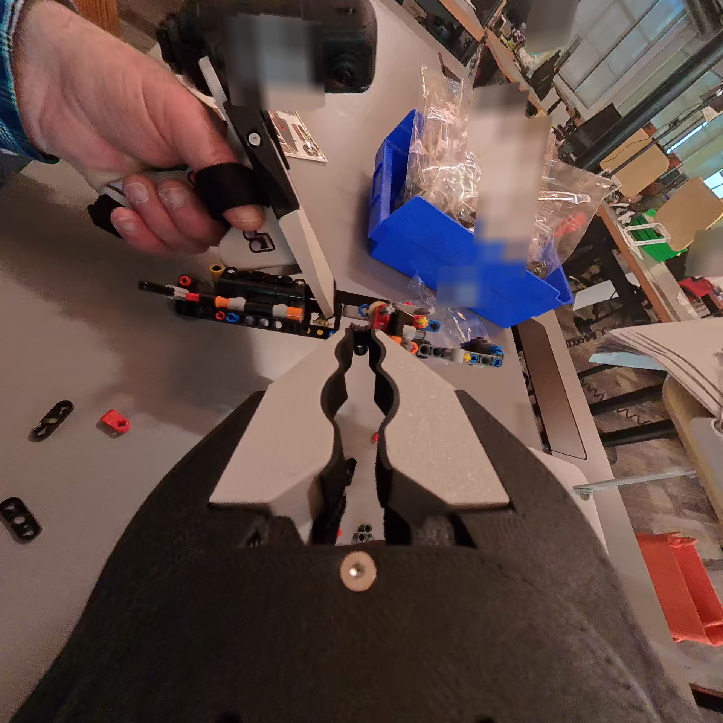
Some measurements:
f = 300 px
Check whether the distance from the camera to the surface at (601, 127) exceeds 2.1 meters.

Yes

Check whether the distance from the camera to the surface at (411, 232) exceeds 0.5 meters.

No

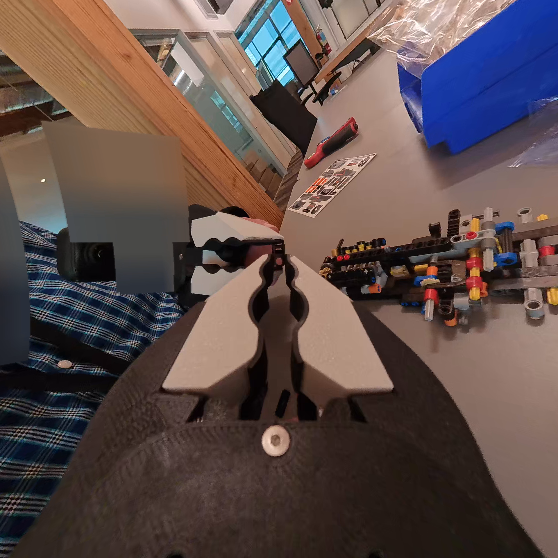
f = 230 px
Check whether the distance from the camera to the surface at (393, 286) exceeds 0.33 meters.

No

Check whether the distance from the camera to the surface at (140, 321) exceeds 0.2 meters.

Yes

